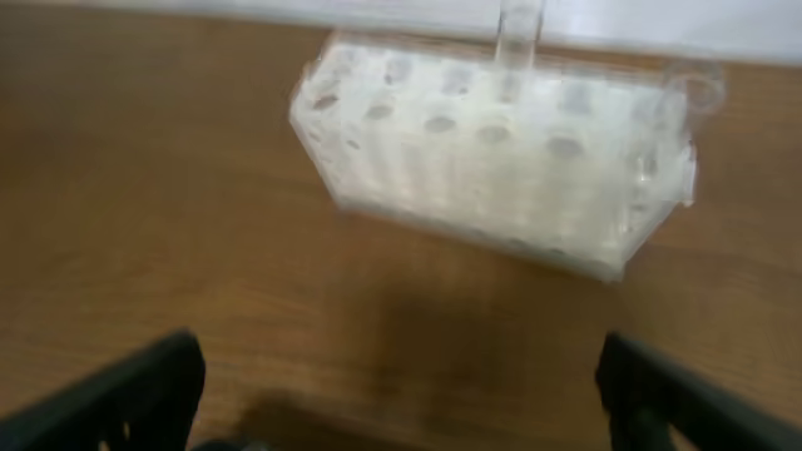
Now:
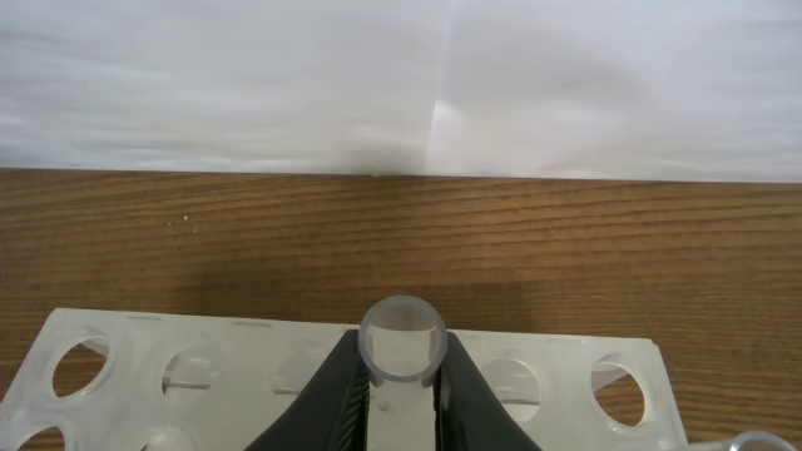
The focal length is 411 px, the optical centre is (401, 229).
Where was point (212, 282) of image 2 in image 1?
hidden
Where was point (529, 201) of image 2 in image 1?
[656, 73]
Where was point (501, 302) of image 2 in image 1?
hidden
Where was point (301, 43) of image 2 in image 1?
out of view
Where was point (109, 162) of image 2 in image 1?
[331, 18]
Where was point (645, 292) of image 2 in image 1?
[749, 156]
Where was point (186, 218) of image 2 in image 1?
hidden
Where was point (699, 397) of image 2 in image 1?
[767, 237]
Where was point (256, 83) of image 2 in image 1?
out of view
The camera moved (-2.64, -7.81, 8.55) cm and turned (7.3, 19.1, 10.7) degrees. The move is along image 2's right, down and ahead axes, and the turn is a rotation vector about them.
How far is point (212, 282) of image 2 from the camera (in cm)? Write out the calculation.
Same point in image 1: hidden, so can't triangulate
Depth ≈ 22.8 cm
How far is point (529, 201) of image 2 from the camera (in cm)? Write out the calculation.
Same point in image 1: (656, 73)
Lens distortion: small
Without the rotation = (656, 73) rotated by (-7.3, -19.1, -10.7) degrees = (466, 119)
Parallax in y = 119 - 201 = -82 px
Pixels from centre = 119 - 229 = -110 px
Depth = (focal length · move down - pixels from centre · move ahead) / parallax = (411 · (-7.81) - (-110) · 8.55) / (-82) = (-3209.91 - (-940.5)) / (-82) = -2269.41 / (-82) = 27.7 cm
